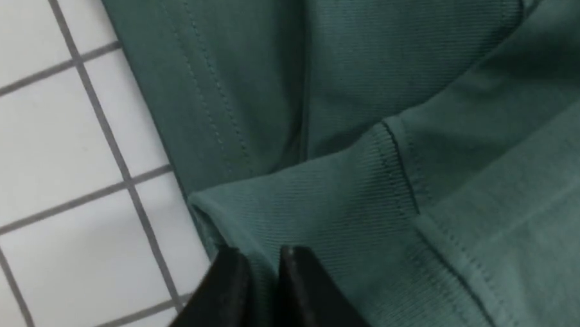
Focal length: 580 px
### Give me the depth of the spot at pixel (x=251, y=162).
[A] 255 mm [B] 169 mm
[B]

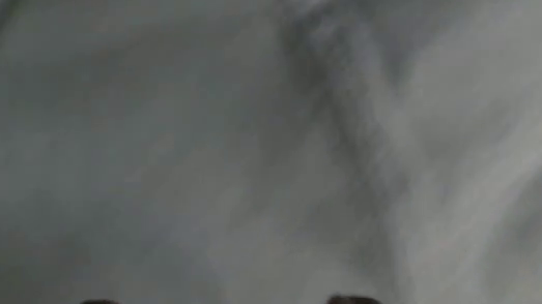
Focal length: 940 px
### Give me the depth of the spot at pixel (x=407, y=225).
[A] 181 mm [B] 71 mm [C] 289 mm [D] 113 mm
[A]

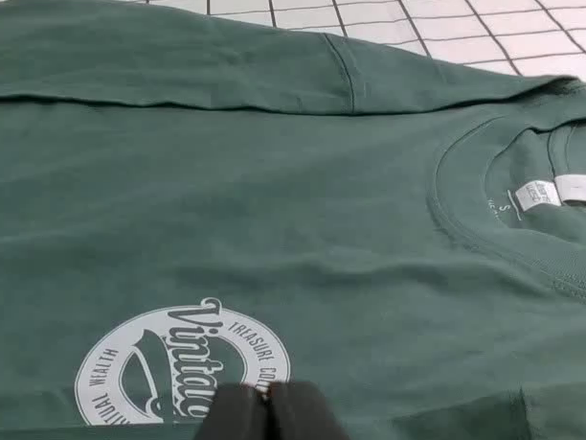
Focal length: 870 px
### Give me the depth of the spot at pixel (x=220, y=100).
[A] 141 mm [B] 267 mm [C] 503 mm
[C]

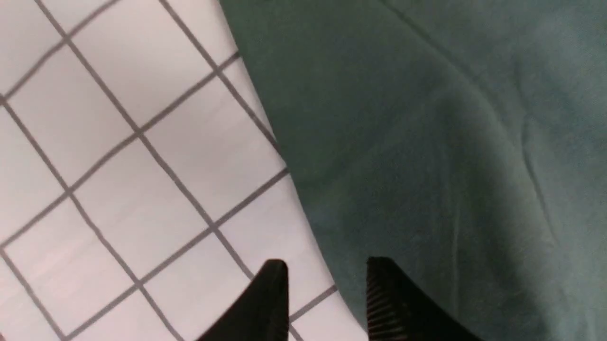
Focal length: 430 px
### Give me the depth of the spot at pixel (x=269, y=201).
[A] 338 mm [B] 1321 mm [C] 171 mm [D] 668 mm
[C]

